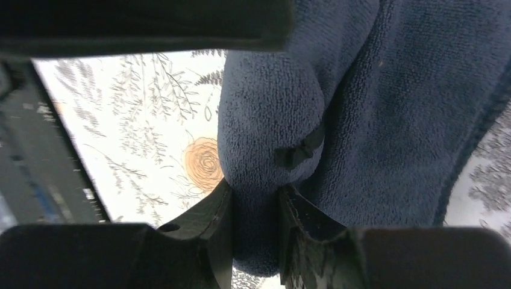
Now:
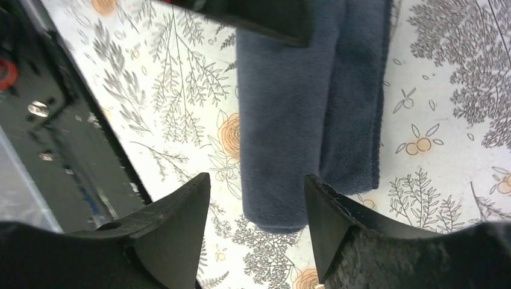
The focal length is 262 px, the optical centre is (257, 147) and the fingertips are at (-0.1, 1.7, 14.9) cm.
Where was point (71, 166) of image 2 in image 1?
[20, 158]
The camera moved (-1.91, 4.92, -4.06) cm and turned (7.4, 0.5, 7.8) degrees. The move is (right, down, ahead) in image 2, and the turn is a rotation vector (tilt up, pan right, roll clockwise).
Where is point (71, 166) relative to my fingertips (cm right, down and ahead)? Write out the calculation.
Match in image 1: (20, 158)
Lens distortion: small
Without the rotation = (20, 158) rotated by (-7.4, -0.5, -7.8) degrees = (17, 226)
Shift in y = 226 - 166 = 60 px
Pixels from centre = 226 - 147 = 79 px
Depth = (focal length * move down - pixels from centre * move ahead) / shift = (262 * 4.92 - 79 * (-4.06)) / 60 = (1289.04 - (-320.74)) / 60 = 1609.78 / 60 = 26.8 cm
Right of the camera: about -19.3 cm
Down from the camera: about 1.9 cm
Offset = (right, down, depth) - fingertips = (-19.3, 1.9, 26.8) - (-0.1, 1.7, 14.9) = (-19.2, 0.2, 11.9) cm
Between the fingers? no
